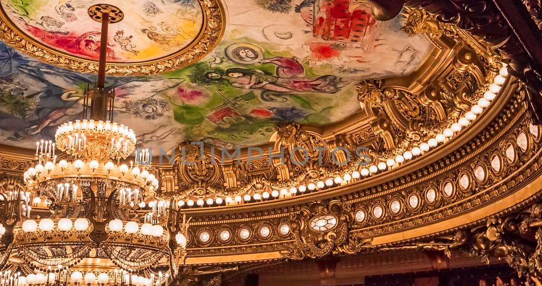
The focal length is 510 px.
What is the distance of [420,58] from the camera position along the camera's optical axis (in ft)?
32.8

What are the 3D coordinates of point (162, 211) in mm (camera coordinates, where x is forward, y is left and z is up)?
(8630, 1864, -1175)

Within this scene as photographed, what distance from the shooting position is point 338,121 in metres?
13.0

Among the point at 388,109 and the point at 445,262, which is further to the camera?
the point at 445,262

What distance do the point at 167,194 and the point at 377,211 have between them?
6.28 metres

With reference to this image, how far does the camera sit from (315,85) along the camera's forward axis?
1133cm

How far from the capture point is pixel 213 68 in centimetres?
1071

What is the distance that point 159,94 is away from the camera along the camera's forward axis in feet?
39.5

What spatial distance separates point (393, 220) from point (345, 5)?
6062 millimetres

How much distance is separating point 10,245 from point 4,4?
4.00m

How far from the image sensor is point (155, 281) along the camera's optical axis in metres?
9.02

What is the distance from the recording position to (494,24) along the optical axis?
2811 mm

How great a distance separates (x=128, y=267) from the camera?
799cm

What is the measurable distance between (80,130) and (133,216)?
114 inches

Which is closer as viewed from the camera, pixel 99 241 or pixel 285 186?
pixel 99 241

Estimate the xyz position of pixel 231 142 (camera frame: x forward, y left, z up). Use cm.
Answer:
(1453, 114, 1)

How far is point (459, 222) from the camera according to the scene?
34.6ft

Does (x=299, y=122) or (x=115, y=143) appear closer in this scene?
(x=115, y=143)

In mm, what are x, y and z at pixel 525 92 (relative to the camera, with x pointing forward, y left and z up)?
(4118, -2008, 400)

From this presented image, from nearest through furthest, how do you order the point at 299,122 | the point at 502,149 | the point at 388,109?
the point at 502,149
the point at 388,109
the point at 299,122

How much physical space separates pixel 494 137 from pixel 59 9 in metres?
8.12

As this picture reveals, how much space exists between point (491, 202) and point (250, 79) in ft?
17.9

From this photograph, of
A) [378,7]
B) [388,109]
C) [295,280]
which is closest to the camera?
[378,7]
